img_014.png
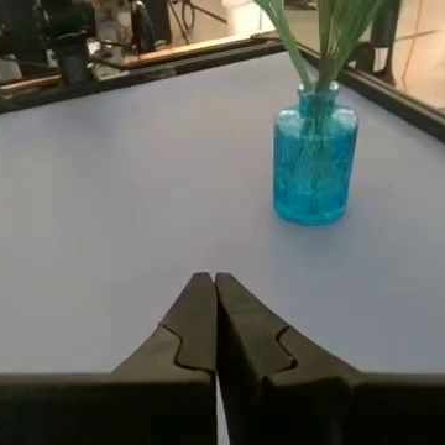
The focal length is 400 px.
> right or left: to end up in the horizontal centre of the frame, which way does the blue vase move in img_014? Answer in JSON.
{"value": "left"}
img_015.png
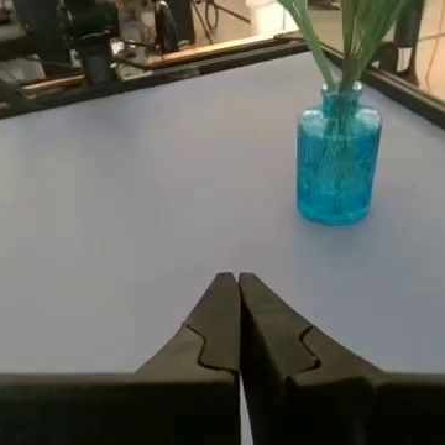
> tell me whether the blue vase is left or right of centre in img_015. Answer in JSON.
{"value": "right"}
